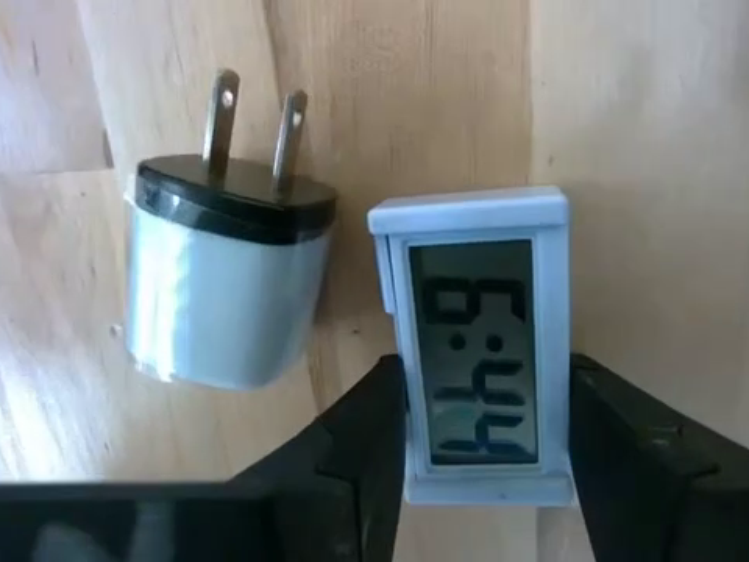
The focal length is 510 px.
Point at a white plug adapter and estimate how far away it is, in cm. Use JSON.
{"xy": [223, 273], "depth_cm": 7.7}
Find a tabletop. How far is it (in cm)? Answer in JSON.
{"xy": [718, 234], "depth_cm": 9.6}
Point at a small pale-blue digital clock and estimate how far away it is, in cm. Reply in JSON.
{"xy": [472, 370], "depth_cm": 9.9}
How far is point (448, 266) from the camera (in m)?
0.093
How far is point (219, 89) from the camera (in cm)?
8.7
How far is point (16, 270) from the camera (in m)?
0.114
